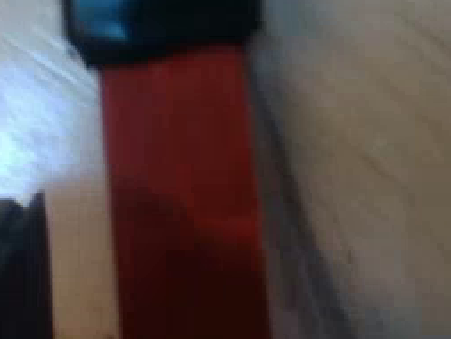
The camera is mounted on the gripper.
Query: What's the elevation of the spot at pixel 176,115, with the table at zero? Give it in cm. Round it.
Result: Relative to the table, the height of the spot at pixel 176,115 is 2 cm.
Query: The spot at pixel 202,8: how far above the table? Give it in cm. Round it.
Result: Measured up from the table, the spot at pixel 202,8 is at 3 cm.
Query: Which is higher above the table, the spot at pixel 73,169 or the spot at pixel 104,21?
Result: The one that's higher is the spot at pixel 104,21.
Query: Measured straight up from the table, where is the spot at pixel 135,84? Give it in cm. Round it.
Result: Measured up from the table, the spot at pixel 135,84 is at 2 cm.
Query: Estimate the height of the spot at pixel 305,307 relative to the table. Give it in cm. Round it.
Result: The spot at pixel 305,307 is 0 cm above the table.
